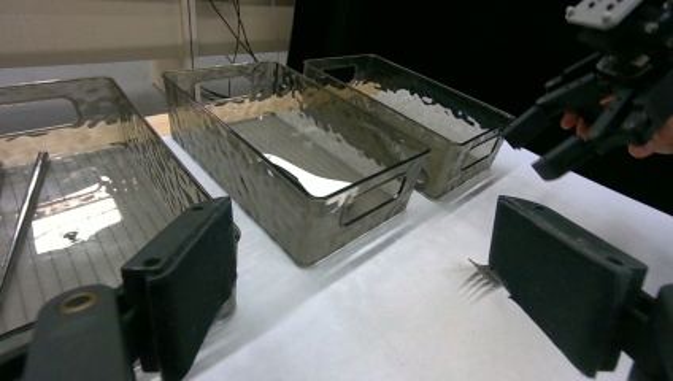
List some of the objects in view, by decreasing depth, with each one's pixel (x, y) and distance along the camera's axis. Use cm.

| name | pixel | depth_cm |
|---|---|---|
| clear gray plastic bin | [462, 134] | 50.0 |
| clear gray plastic bin | [318, 170] | 40.4 |
| clear gray plastic bin | [110, 184] | 32.3 |
| metal fork | [483, 281] | 31.0 |

